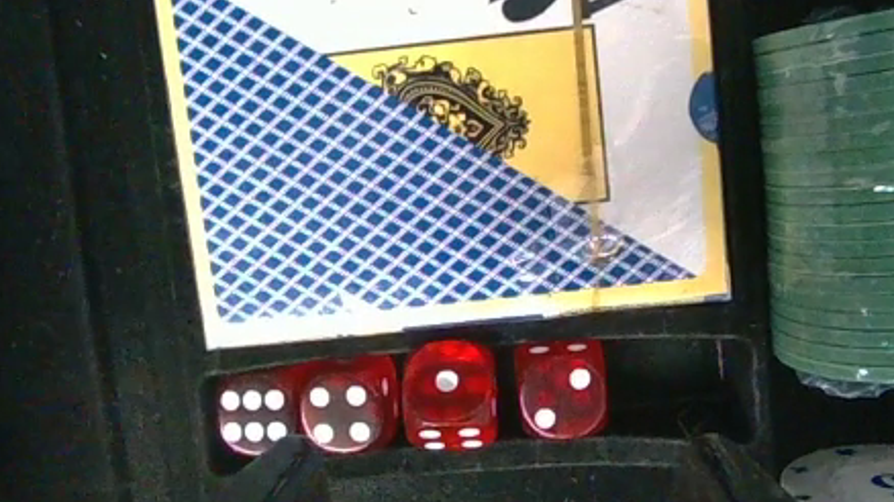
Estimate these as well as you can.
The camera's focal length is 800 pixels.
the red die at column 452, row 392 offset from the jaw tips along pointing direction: 0.042 meters.
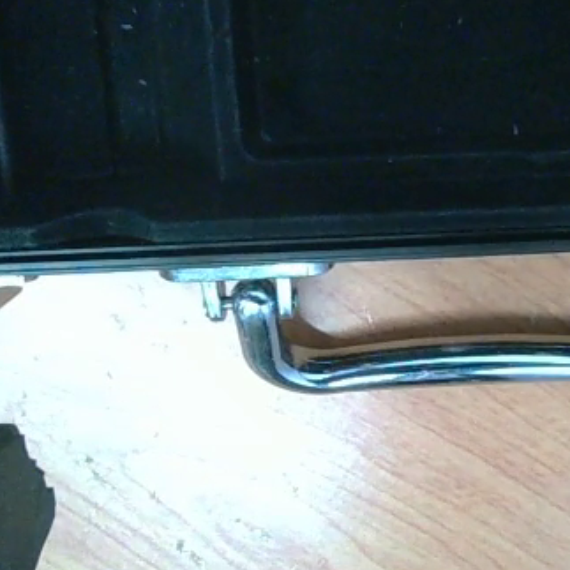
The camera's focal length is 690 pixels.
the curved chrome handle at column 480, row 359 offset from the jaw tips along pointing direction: 0.062 meters.
